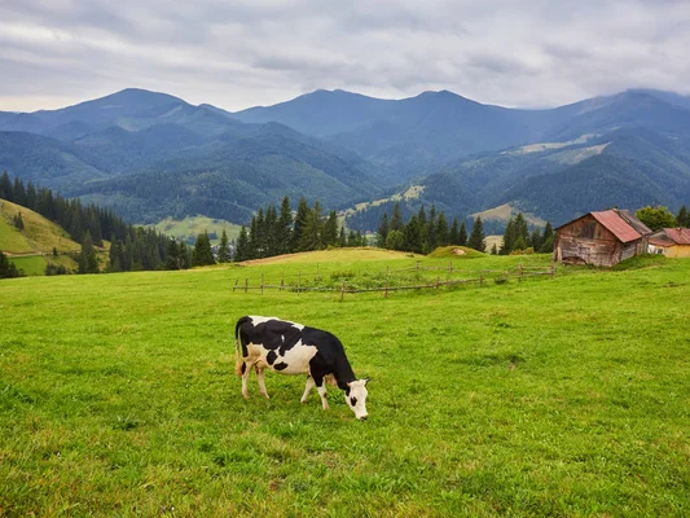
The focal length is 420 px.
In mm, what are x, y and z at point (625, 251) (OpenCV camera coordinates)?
(37179, -896, 54003)

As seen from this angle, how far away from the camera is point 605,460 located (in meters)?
9.21

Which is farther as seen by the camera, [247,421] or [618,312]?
[618,312]

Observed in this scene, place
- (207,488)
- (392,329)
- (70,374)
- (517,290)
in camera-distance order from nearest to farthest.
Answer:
(207,488) → (70,374) → (392,329) → (517,290)

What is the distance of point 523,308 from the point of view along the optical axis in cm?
2701

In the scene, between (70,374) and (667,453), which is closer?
(667,453)

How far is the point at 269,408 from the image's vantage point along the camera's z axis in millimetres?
12201

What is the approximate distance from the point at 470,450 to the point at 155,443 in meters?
6.94

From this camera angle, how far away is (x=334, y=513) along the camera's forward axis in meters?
6.39

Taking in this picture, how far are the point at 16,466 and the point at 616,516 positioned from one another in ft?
32.0

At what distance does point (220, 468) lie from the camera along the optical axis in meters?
7.83

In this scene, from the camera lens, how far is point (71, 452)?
302 inches

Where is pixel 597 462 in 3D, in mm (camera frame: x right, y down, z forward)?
(5598, 4524, 9064)

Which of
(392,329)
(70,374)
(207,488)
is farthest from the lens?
(392,329)

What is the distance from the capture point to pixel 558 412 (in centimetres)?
1234

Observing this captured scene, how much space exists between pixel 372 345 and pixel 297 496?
13.9m

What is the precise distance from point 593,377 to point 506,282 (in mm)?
25288

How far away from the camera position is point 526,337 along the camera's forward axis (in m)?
20.8

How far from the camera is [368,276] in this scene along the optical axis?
47.1 meters

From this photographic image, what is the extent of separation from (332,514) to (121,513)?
298 centimetres

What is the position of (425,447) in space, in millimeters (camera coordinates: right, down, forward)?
(1848, 4324, 9510)

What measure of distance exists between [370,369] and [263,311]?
16.7m

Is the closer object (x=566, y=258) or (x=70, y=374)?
(x=70, y=374)
